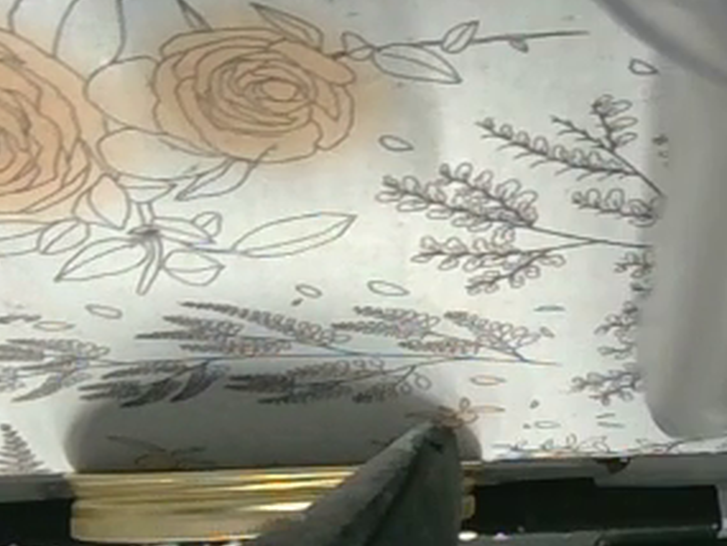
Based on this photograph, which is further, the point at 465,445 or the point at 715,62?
the point at 465,445

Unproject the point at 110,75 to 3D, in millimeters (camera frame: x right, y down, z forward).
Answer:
(-31, -26, 158)

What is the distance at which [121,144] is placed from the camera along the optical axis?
0.168 metres

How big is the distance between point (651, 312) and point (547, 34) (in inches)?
2.81

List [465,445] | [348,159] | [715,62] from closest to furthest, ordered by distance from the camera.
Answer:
1. [715,62]
2. [348,159]
3. [465,445]

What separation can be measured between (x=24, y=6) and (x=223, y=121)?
28mm

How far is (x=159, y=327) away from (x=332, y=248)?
0.127ft

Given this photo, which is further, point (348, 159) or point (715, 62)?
point (348, 159)

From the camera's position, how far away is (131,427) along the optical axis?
0.237 meters

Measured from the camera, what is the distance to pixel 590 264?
7.40 inches

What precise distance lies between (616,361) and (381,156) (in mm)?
73

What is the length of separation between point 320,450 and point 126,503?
3.9 centimetres

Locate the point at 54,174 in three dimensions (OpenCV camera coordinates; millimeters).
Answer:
(-43, -14, 175)

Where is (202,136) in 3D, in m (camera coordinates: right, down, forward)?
(-0.021, -0.019, 0.166)

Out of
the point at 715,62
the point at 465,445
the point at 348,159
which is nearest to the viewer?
the point at 715,62

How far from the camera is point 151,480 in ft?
0.771

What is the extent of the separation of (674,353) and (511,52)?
3.39 inches

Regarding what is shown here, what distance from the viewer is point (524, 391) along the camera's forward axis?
0.735 ft

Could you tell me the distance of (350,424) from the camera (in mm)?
237

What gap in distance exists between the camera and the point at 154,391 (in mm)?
225

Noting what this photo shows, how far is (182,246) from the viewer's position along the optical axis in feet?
0.614

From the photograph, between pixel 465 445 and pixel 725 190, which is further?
pixel 465 445

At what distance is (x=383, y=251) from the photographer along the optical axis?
187 mm
